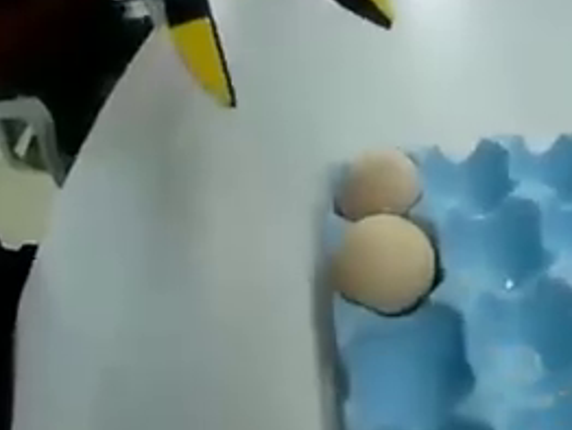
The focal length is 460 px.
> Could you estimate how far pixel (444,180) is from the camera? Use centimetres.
Somewhere near 22.2 cm.
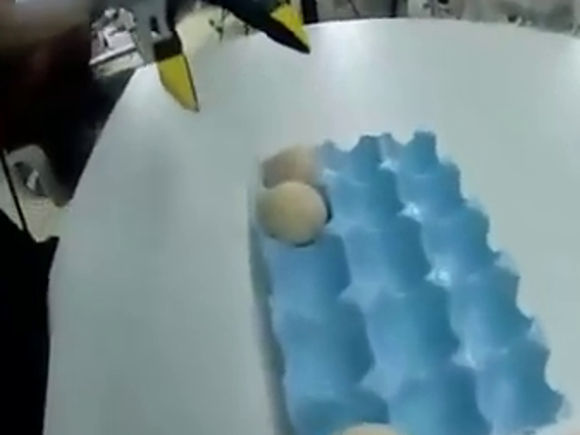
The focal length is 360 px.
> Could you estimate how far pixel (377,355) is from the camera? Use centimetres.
Somewhere near 16.3 cm.
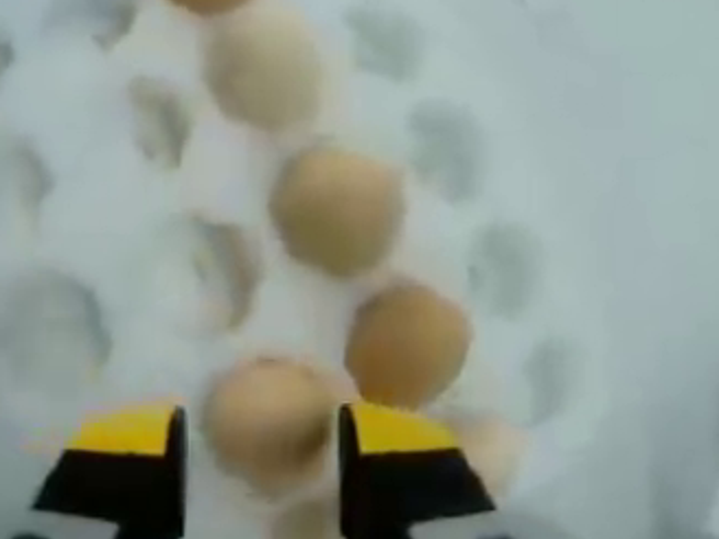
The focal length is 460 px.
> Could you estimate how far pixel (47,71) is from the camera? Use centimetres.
Somewhere near 13.4 cm.
